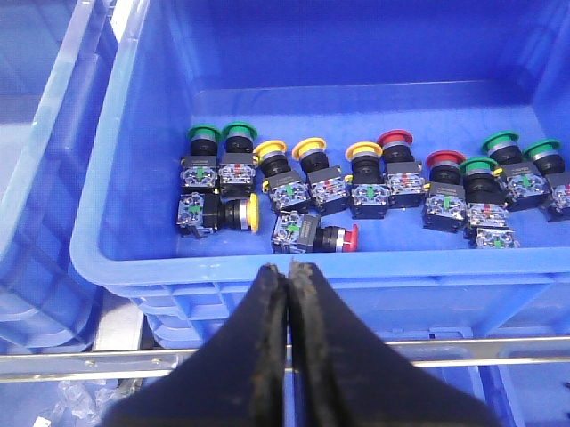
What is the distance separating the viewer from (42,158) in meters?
0.292

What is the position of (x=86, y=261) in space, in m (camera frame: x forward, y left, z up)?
(0.244, 0.110, -0.037)

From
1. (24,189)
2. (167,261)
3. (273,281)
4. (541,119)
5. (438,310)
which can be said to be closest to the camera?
(273,281)

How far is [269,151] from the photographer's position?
451 mm

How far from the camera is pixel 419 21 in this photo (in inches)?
18.30

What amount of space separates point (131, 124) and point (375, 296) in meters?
0.210

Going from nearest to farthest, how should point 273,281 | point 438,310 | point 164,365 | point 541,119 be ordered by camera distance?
point 273,281, point 438,310, point 164,365, point 541,119

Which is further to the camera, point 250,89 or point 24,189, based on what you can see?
point 250,89

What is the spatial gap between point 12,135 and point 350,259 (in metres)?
0.445

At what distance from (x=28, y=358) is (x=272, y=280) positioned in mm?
334

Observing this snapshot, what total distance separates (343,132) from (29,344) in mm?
362

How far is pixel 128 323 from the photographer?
0.369 meters

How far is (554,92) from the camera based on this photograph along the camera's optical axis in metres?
0.470

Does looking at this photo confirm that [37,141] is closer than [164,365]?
Yes

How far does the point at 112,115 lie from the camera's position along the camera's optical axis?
0.303 meters

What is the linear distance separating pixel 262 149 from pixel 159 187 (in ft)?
0.389

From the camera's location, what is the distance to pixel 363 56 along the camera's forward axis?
1.646 ft

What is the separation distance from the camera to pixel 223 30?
0.468 meters

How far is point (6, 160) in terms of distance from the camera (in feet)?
1.583

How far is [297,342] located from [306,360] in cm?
1.9

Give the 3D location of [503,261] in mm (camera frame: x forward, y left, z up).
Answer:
(241, -119, -37)

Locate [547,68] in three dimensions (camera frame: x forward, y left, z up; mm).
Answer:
(481, -285, 136)

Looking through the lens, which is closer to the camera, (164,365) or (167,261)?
(167,261)
